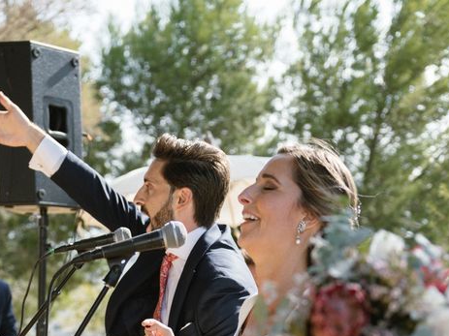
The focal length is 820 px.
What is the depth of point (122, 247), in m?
2.66
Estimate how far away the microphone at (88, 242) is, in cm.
290.8
